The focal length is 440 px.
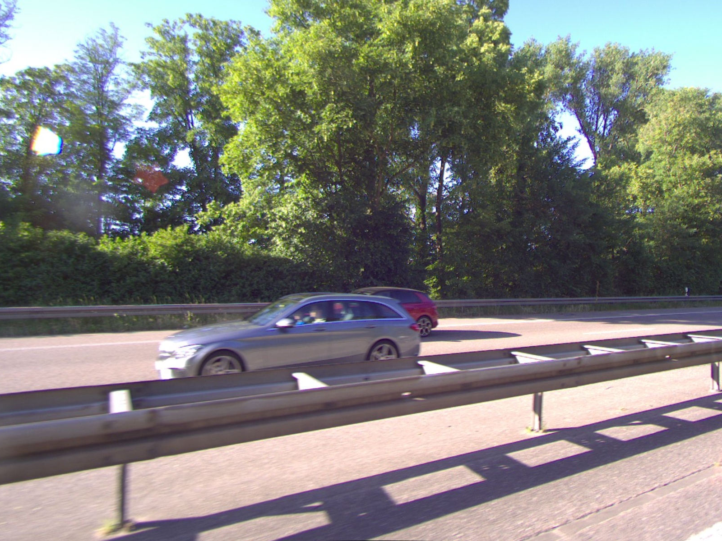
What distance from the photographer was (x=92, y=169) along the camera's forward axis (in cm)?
3349

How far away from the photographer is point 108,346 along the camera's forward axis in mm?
10674

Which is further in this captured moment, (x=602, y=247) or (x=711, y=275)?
(x=711, y=275)

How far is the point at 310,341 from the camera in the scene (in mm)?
7554

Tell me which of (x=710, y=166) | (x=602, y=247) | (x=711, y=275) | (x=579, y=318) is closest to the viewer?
(x=579, y=318)

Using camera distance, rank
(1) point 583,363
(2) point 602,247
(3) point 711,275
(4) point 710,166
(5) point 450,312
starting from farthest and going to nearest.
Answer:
(4) point 710,166, (3) point 711,275, (2) point 602,247, (5) point 450,312, (1) point 583,363

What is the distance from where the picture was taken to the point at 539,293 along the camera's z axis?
25771 millimetres

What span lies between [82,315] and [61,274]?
2693mm

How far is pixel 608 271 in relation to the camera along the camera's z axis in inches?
1112

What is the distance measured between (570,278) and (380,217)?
14.0 metres

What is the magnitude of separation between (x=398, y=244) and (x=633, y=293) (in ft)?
54.4

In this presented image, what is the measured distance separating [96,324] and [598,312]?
824 inches

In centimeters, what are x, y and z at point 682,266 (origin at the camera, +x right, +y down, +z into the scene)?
(2540, -34, 3386)

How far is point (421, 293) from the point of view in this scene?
9.00 meters

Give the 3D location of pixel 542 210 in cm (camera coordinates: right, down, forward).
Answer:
(1076, -341, 2584)

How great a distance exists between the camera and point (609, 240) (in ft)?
94.9

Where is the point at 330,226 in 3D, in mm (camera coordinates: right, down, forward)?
(-1321, -1851, 19752)

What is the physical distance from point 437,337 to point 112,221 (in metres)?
29.9

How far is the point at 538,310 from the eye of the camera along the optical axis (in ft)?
71.8

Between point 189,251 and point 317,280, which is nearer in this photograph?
point 189,251

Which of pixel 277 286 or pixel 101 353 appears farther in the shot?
pixel 277 286

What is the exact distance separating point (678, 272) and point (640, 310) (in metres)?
12.6

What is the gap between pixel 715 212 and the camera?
3235 centimetres
